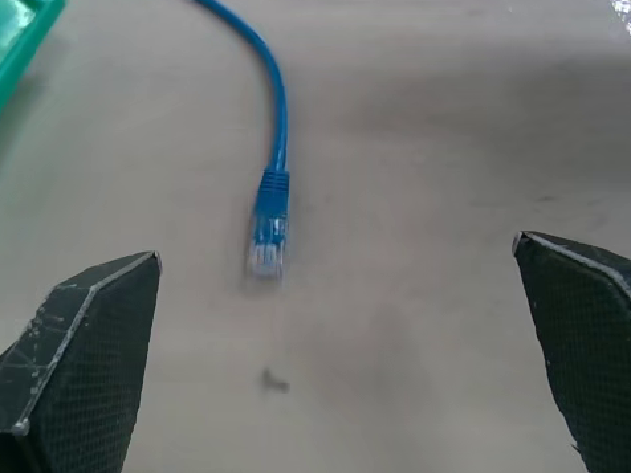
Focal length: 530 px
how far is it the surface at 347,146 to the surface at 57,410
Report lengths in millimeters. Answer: Approximately 150 millimeters.
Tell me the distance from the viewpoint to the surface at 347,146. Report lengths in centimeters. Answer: The surface at 347,146 sits about 19.3 centimeters away.
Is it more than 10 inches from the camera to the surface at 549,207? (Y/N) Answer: N
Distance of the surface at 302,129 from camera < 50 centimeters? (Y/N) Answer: Y
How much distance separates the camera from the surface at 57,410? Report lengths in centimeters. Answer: Looks like 5.9 centimeters.
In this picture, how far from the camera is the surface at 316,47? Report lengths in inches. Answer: 9.0 inches.
